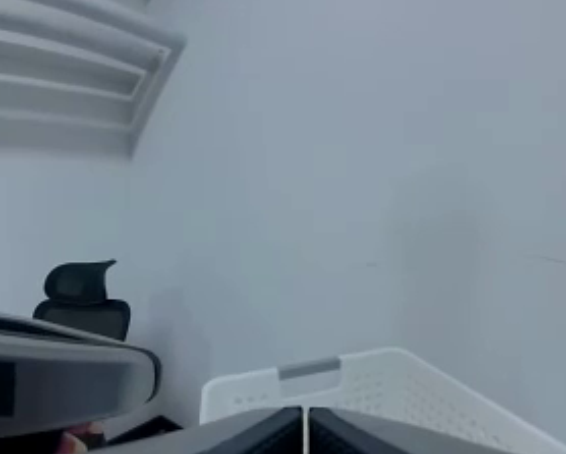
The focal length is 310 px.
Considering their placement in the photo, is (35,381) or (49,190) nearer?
(35,381)

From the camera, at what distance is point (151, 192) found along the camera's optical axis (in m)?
1.470

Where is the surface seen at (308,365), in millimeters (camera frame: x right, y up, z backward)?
(30, -168, -352)

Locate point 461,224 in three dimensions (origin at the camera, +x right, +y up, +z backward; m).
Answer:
(0.437, 0.011, -0.689)

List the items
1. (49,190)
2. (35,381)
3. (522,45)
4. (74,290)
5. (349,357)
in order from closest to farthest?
(35,381) → (349,357) → (522,45) → (74,290) → (49,190)

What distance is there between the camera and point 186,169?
1.301m

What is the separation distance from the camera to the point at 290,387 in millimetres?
345

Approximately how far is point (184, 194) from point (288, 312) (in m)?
0.687

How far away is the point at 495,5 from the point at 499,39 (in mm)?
106

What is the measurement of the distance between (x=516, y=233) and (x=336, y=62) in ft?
2.276

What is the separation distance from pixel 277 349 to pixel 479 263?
0.713m

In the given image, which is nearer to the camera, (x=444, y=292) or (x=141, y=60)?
(x=444, y=292)

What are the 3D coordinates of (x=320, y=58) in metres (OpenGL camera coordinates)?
(0.111, 0.534, -0.912)

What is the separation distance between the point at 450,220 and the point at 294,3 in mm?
896

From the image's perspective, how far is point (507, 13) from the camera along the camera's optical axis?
59.1 centimetres

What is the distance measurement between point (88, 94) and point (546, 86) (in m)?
1.864

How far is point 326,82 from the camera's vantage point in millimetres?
902

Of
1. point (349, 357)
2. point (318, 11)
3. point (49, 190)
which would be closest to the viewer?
point (349, 357)

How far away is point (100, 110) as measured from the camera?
1486 millimetres

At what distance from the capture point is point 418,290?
0.751m

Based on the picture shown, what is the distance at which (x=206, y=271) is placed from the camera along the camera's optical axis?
4.074 ft

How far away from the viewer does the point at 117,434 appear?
4.613ft

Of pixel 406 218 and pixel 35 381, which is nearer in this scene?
pixel 35 381
